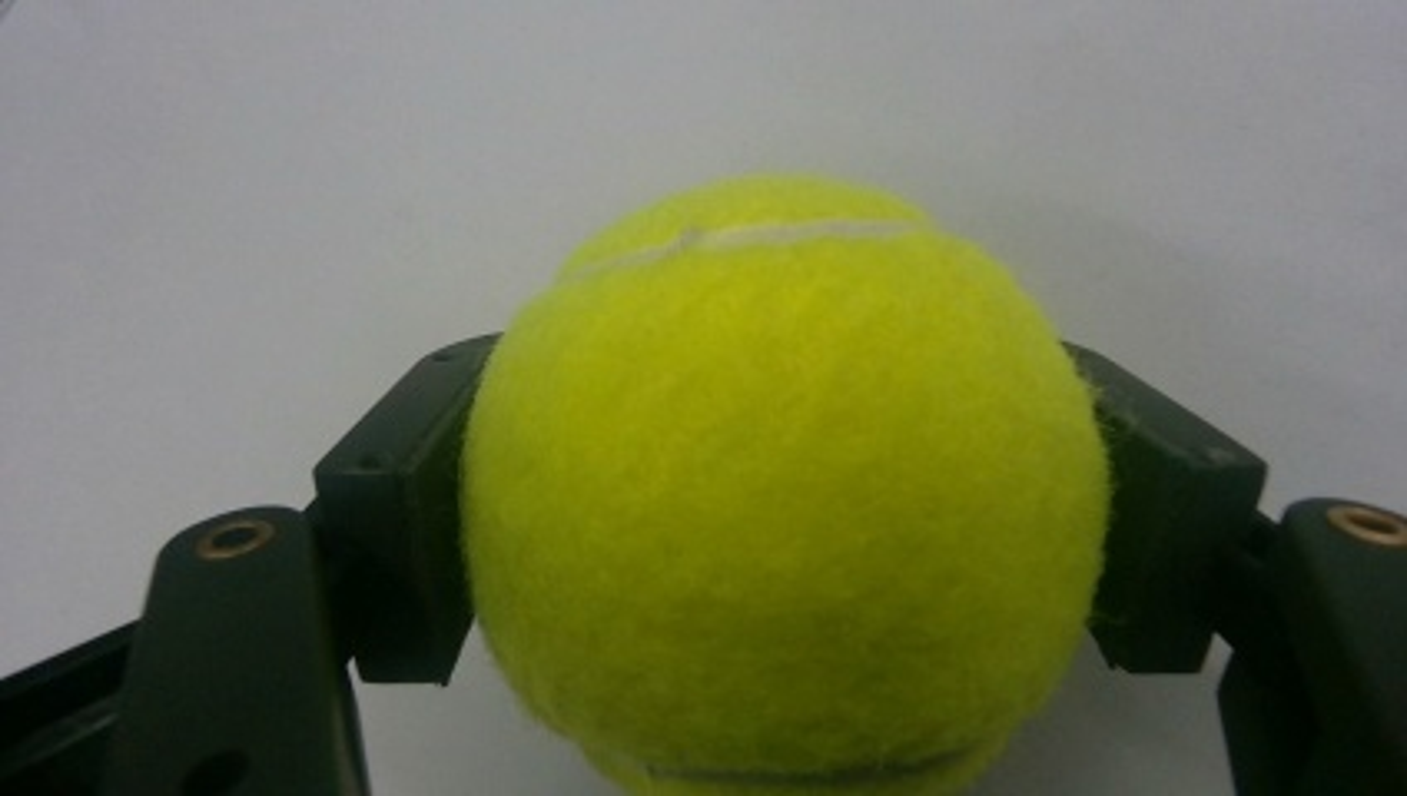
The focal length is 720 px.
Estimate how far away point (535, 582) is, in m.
0.065
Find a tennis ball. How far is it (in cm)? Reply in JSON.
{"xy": [788, 479], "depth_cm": 5.9}
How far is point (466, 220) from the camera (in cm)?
14.9
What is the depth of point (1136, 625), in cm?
7.5
